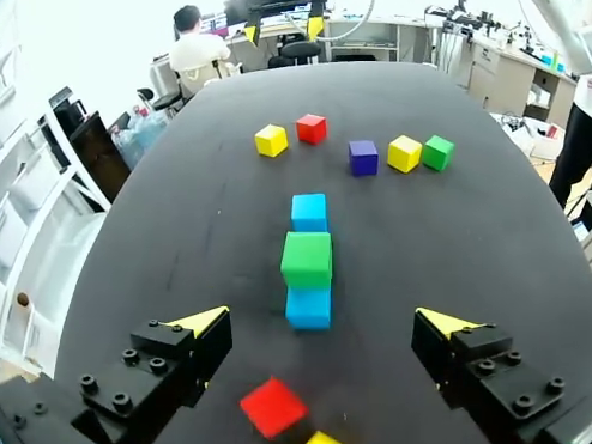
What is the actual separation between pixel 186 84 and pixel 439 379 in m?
2.253

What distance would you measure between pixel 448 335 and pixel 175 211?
31.7 cm

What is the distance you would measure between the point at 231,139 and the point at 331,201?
221 millimetres

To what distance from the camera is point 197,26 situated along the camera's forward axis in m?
1.377

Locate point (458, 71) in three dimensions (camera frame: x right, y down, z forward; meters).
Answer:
(1.440, -1.392, 1.639)

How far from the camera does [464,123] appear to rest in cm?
34.4

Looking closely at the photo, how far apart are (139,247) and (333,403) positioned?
27.4cm

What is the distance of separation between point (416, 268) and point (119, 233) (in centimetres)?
37.2

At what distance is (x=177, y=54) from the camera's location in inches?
59.39

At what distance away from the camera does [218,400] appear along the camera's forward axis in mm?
158

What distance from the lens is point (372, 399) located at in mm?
145

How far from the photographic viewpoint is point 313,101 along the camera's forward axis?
1.453 feet

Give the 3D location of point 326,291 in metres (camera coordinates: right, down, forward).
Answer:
(0.021, 0.050, 0.175)

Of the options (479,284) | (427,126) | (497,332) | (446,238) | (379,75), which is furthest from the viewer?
(379,75)

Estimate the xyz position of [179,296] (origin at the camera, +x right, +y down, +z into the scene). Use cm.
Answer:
(-11.7, 7.3, 22.4)

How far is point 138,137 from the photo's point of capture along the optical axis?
161.6 centimetres

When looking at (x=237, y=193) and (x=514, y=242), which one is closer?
(x=514, y=242)

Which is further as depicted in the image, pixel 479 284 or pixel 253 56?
pixel 253 56

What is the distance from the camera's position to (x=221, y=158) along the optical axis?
1.181 feet

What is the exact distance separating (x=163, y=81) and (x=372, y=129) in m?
2.904

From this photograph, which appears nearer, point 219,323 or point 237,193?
point 219,323

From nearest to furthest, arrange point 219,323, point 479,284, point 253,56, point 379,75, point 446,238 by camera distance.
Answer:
point 219,323 < point 479,284 < point 446,238 < point 379,75 < point 253,56

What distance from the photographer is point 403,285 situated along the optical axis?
0.648ft
